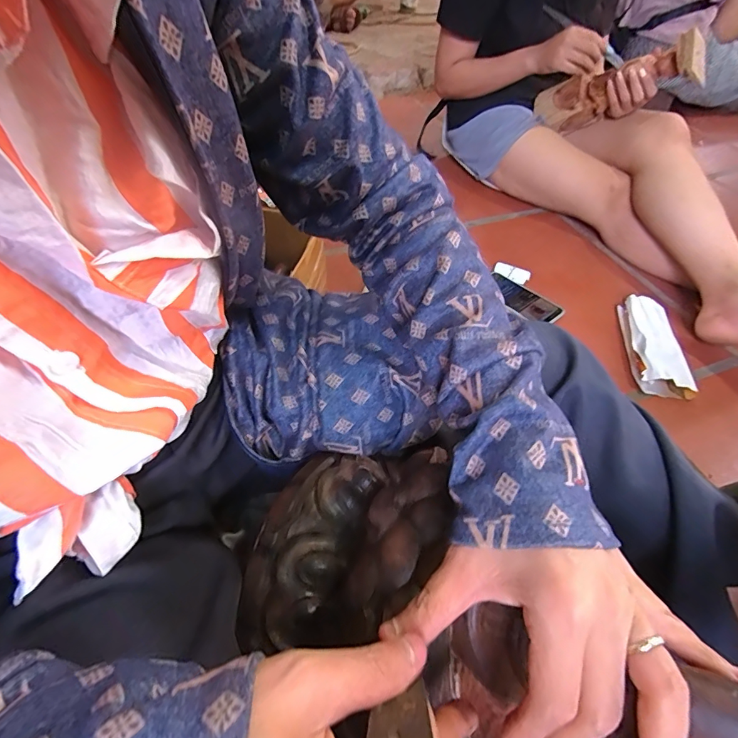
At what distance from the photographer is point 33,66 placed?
0.509 ft

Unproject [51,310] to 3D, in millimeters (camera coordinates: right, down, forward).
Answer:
(-141, -26, 190)

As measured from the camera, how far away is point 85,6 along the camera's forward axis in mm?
147

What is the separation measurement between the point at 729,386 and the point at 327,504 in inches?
26.55

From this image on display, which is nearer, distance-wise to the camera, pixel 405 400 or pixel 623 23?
pixel 405 400

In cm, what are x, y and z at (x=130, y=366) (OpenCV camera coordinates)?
(-13.7, -0.1, 24.6)

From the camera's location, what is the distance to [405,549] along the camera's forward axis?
0.784 ft

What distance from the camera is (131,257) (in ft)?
0.647

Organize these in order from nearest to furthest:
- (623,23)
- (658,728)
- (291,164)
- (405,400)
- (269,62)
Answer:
(658,728) < (269,62) < (291,164) < (405,400) < (623,23)

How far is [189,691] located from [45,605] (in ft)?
0.418

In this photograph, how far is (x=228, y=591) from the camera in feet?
0.858

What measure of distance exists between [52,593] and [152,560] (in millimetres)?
49

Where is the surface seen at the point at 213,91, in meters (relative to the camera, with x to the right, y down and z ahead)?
(-0.072, -0.129, 0.193)

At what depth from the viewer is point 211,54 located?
0.608 feet

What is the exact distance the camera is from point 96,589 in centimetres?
24.2

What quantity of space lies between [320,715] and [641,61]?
3.442 ft

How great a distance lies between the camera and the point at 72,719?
0.522 ft

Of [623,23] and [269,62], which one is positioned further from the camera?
[623,23]

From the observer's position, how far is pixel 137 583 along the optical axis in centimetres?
25.0

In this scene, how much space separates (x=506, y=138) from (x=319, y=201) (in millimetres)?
853

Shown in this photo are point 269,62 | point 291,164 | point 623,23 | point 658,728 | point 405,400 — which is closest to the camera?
point 658,728

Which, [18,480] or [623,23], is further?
[623,23]

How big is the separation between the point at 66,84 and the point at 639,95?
0.972 m
